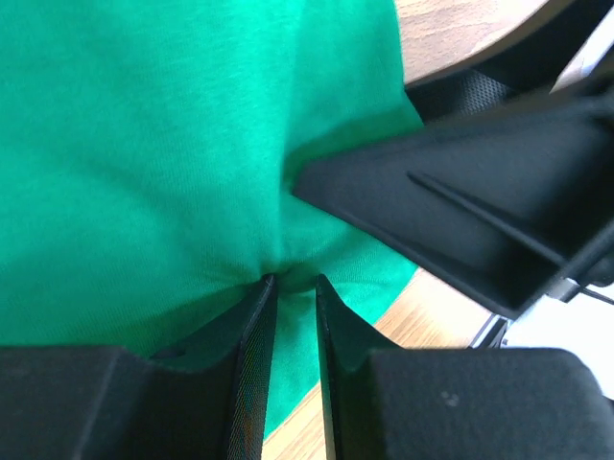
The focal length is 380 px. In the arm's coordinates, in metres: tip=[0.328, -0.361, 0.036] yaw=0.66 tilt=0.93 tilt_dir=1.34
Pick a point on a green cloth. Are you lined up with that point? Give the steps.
Green cloth: at (144, 144)
Going straight down, the gripper lands at: (292, 281)
Offset right in the picture ≈ -0.048 m
Offset up in the picture ≈ 0.057 m
Picture right, in the arm's axes = (cos(yaw), sin(yaw)) = (cos(0.66), sin(0.66)) = (0.790, 0.613)
Picture up, in the arm's axes = (-sin(yaw), cos(yaw)) = (-0.613, 0.790)
Move = offset right × picture right + offset up × picture up = -0.048 × (0.790, 0.613) + 0.057 × (-0.613, 0.790) = (-0.073, 0.016) m
Goal = tip + move = (0.328, -0.361) + (-0.073, 0.016) = (0.255, -0.345) m
Distance to move = √((-0.073)² + 0.016²) = 0.075 m
Lined up (within 0.02 m)? 0.075 ≥ 0.02, so no
